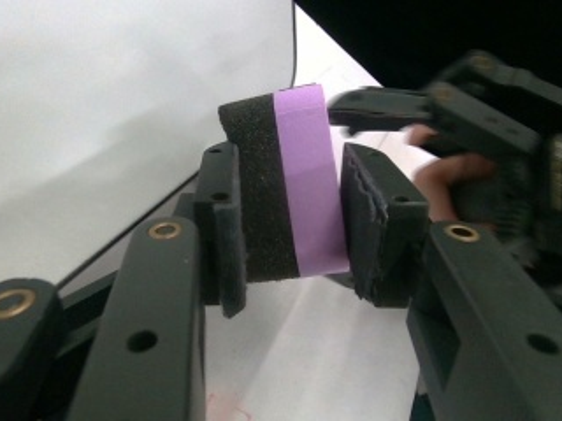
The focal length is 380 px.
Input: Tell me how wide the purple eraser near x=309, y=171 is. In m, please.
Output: 0.015 m
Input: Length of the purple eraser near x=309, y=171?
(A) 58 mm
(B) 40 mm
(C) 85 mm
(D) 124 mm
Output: A
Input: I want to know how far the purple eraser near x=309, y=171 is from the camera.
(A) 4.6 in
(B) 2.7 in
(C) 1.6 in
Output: A
